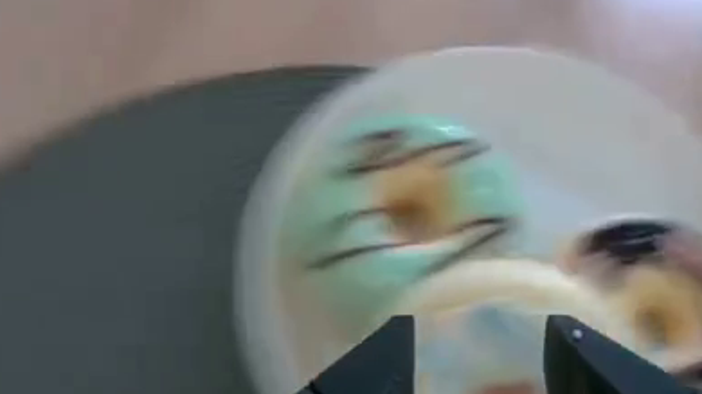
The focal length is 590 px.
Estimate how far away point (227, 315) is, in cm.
20.2
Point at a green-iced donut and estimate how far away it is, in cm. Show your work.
Pixel: (407, 205)
Edge pixels: (303, 264), (488, 149)
Size in the image = sqrt((488 - 303)^2 + (264 - 149)^2) = 218 px
True size ≈ 7.8 cm
Distance from the camera = focal length * true size / size in the image = 590 * 7.8 / 218 = 21.1 cm
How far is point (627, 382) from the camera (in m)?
0.076
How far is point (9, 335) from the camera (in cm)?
18.6
